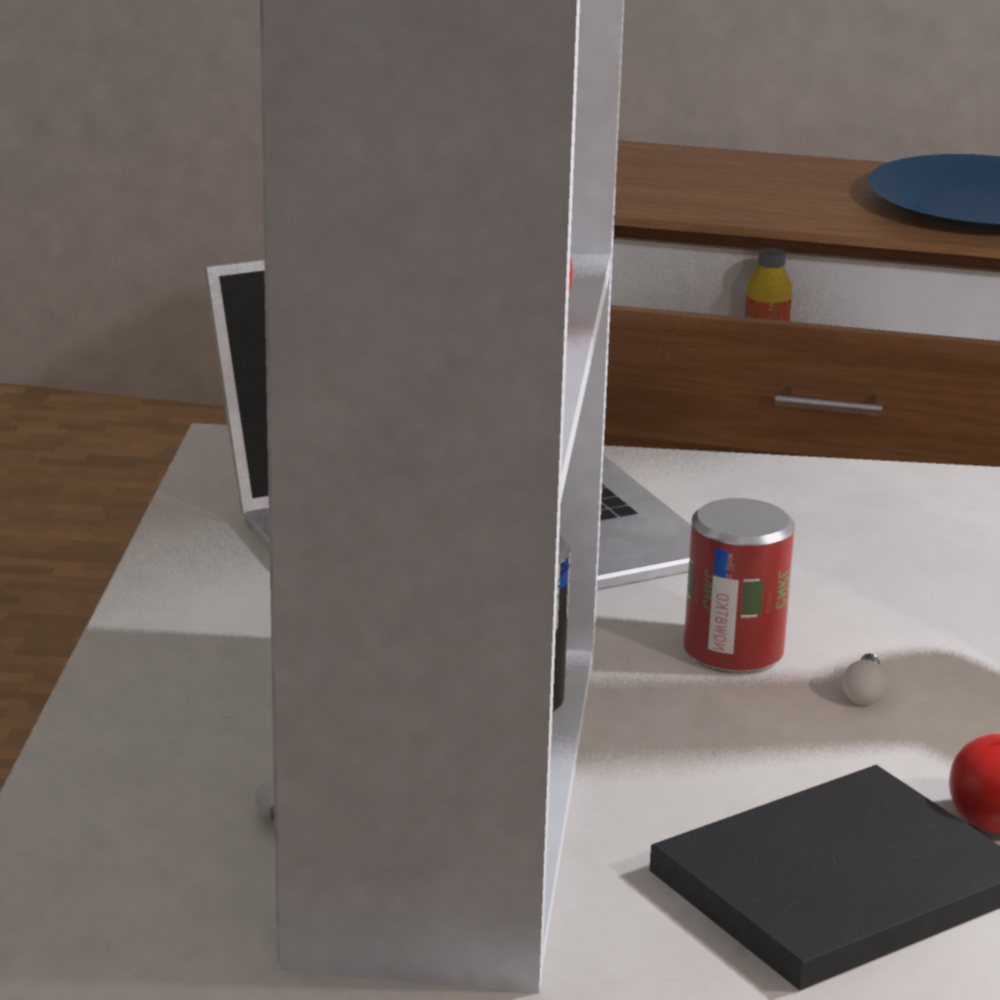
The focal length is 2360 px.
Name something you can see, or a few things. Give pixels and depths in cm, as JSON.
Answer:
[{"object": "can", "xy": [738, 585], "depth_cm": 167.4}, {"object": "box", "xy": [834, 874], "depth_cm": 143.6}]

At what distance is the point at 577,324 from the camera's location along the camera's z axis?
145.3 centimetres

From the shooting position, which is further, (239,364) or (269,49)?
(239,364)

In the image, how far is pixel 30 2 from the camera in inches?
150.69

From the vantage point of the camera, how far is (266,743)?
1.602 metres

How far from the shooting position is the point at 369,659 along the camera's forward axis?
50.27 inches

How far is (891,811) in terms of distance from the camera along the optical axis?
1504mm

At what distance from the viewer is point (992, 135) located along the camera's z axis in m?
3.600

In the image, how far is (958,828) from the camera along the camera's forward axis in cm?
148.7

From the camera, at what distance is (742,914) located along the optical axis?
1396 mm

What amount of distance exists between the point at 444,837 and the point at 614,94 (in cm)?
51.1

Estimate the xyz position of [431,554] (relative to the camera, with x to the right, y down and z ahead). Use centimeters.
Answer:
(-3.6, 2.9, 124.6)

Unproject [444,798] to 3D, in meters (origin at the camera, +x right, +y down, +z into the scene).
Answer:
(-0.031, 0.166, 1.308)

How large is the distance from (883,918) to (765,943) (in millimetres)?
74

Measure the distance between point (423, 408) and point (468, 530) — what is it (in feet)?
0.236

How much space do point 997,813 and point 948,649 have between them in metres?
0.272

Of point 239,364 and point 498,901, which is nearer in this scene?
point 498,901
